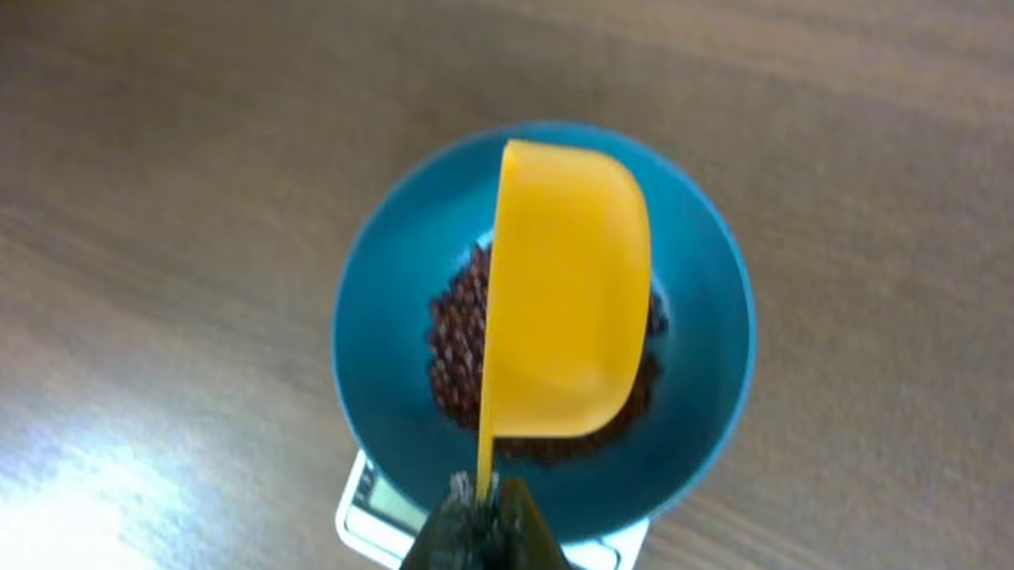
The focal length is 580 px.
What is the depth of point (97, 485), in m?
0.372
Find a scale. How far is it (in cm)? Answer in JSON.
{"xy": [382, 519], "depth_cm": 31.3}
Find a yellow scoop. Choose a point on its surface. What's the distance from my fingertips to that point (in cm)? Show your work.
Where the fingertips would meet: at (492, 505), depth ≈ 9.5 cm
Yellow scoop: at (567, 285), depth ≈ 9.8 cm
Ahead = object depth - fingertip depth = 9.8 - 9.5 = 0.3 cm
Right of the fingertips ≈ 1.3 cm
Down from the fingertips ≈ -3.6 cm
Straight-line distance = √(ahead² + right² + down²) = √(0.3² + 1.3² + (-3.6)²) = 3.8 cm
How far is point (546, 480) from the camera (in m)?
0.265
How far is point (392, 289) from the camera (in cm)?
27.8
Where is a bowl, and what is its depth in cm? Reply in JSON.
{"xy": [612, 488], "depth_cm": 24.1}
